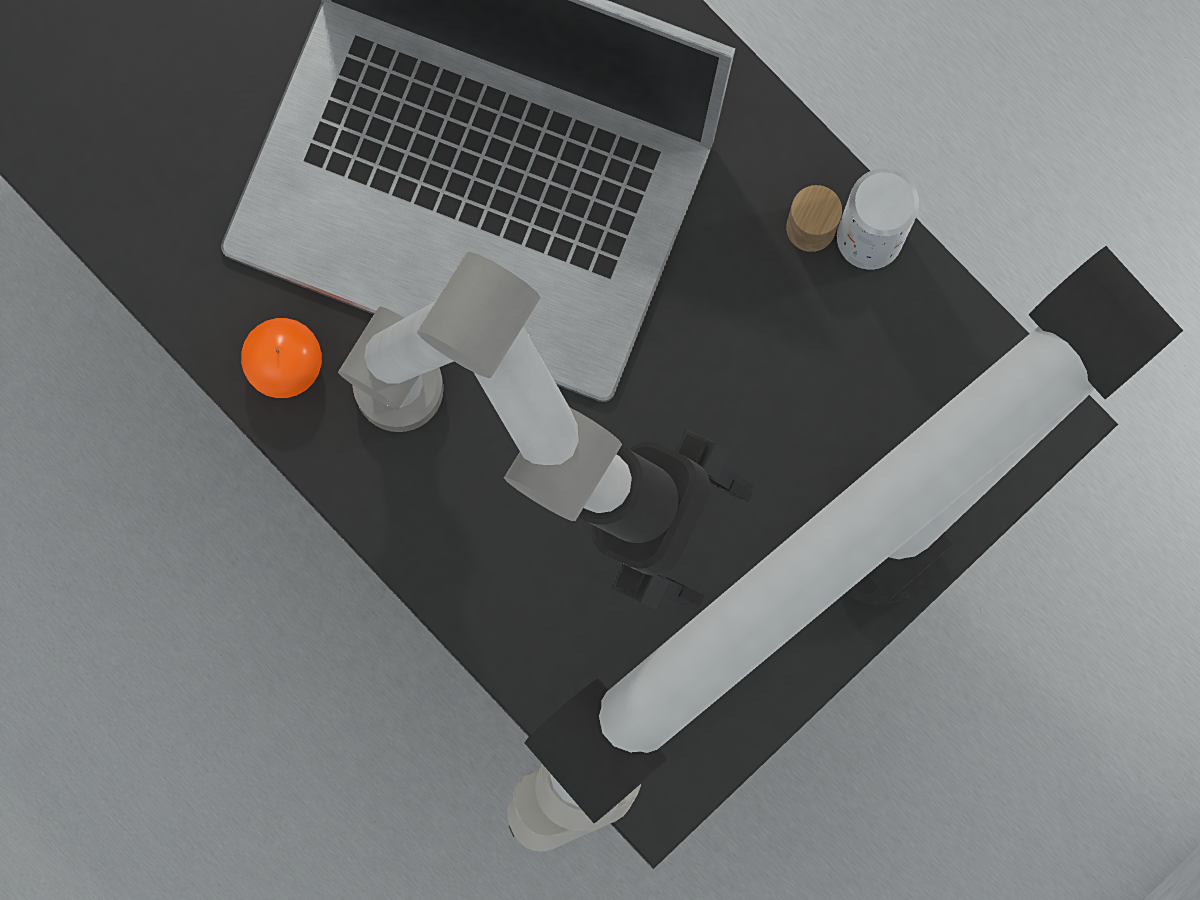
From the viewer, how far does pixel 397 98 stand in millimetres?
2583

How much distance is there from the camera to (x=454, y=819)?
3126 millimetres

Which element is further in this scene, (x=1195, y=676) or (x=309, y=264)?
(x=1195, y=676)

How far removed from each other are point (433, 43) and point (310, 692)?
0.80m

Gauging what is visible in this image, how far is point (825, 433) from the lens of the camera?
2.56 metres

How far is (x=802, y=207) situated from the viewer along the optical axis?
251.7 cm

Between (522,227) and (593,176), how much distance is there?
0.07m

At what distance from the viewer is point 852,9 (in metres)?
3.24

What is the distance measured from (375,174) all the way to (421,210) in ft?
0.15

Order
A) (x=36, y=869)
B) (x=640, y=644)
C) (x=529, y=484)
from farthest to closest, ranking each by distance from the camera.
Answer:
(x=36, y=869) → (x=640, y=644) → (x=529, y=484)

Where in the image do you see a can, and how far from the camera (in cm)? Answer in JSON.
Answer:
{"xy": [877, 218], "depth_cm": 244.5}

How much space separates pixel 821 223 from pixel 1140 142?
81.0 cm

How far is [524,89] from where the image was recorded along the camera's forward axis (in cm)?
258.4

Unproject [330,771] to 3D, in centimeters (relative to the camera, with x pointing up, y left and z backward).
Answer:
(-31.2, 26.2, -313.3)

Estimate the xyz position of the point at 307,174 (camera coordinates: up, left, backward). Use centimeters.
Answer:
(22.0, 23.3, -257.3)

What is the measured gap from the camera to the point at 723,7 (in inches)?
127.70

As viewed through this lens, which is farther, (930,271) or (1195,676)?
(1195,676)

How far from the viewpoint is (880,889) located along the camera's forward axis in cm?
311.9
